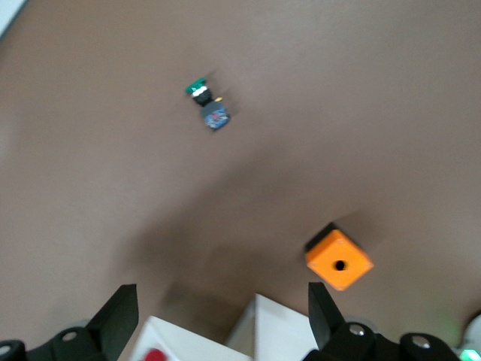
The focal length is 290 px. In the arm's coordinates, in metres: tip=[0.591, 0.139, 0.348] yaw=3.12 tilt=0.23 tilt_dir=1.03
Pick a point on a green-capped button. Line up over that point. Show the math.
Green-capped button: at (207, 105)
Spot straight below the gripper: (258, 152)
Error right in the picture ≈ -0.077 m
Error up in the picture ≈ 0.079 m
Picture right, in the arm's axes = (cos(yaw), sin(yaw)) = (cos(3.12), sin(3.12)) = (-1.000, 0.022)
Picture up, in the arm's axes = (-sin(yaw), cos(yaw)) = (-0.022, -1.000)
Move = error right × picture right + error up × picture up = -0.077 × (-1.000, 0.022) + 0.079 × (-0.022, -1.000) = (0.075, -0.081) m
Goal = tip + move = (0.591, 0.139) + (0.075, -0.081) = (0.666, 0.058) m
Distance to move = √(0.075² + (-0.081)²) = 0.110 m
Lined up to begin with (within 0.02 m)? 0.110 ≥ 0.02, so no
